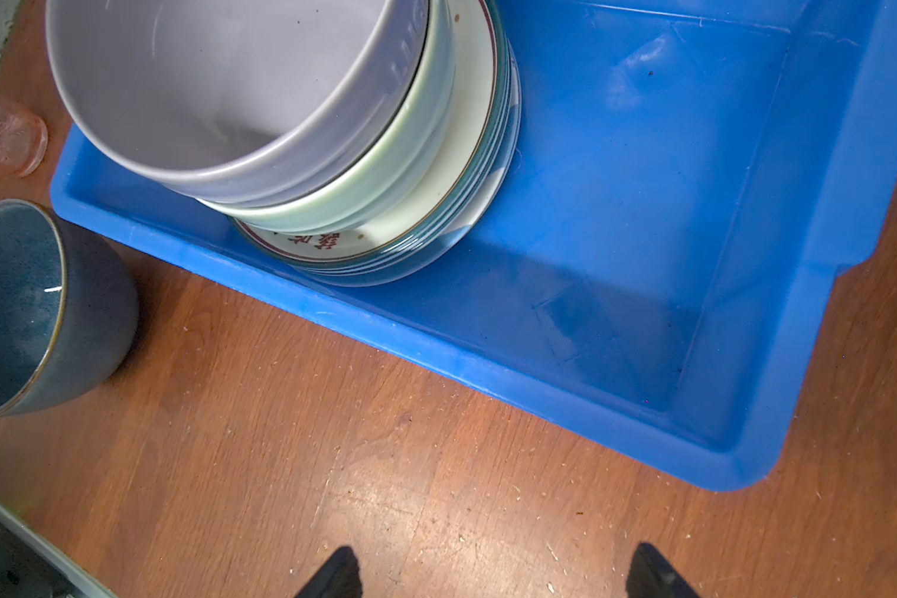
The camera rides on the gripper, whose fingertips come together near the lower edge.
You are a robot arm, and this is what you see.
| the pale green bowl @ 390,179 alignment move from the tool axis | Left: 4.3 cm / up: 6.8 cm. |
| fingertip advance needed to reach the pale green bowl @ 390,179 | 12.6 cm. |
